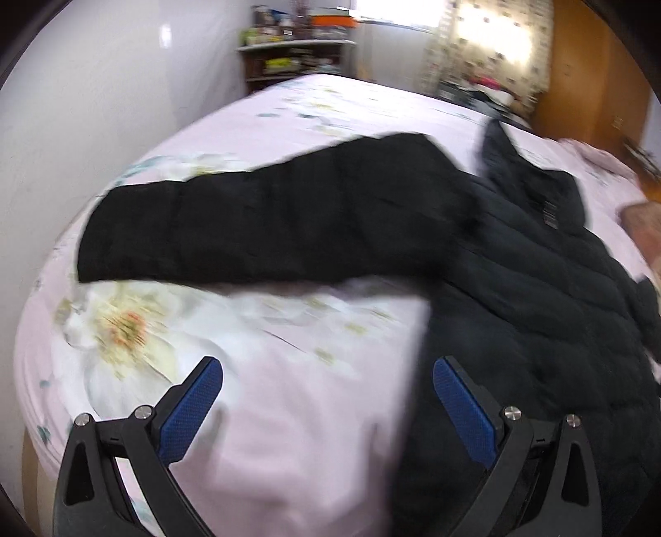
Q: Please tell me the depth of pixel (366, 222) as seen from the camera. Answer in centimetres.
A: 19.1 cm.
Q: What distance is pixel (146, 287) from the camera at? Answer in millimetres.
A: 177 mm.
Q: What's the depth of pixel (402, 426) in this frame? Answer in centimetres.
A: 14.2 cm.
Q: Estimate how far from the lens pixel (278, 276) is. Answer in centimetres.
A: 18.1 cm.
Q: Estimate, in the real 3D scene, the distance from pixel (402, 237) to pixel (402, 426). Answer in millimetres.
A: 135 mm.
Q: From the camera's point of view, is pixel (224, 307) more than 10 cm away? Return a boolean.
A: True
